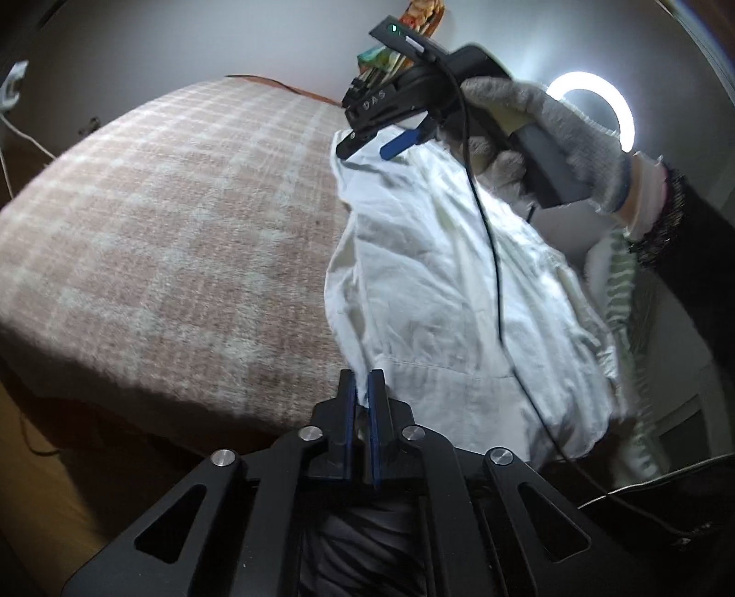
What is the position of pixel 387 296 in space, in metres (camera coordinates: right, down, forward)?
(0.014, -0.005, 0.162)

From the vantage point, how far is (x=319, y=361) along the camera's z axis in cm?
12.2

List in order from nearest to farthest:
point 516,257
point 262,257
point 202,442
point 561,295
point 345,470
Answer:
1. point 345,470
2. point 202,442
3. point 262,257
4. point 516,257
5. point 561,295

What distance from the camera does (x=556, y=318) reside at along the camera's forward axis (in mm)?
314

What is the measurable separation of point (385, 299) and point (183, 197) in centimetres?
13.7

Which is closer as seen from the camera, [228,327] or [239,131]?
[228,327]

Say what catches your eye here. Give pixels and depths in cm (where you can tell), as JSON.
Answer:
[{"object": "pink plaid bed cover", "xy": [174, 229], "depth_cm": 12.1}, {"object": "black cable", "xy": [499, 306]}, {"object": "lit ring light", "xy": [592, 109]}, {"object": "white garment", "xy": [440, 294]}]

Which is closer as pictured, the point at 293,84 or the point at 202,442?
the point at 202,442

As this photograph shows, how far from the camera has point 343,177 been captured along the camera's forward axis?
23.7 cm

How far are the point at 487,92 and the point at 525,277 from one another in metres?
0.243

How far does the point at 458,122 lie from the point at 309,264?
0.475 feet

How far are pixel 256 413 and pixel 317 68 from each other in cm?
65.3

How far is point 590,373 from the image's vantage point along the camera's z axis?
28.4cm

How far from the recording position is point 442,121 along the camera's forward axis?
0.172 meters

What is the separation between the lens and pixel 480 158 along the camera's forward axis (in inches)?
6.55

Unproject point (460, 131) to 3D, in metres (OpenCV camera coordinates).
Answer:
(0.069, -0.123, 0.165)

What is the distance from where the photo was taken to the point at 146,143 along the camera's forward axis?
14.4cm

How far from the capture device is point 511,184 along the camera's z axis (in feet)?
0.536
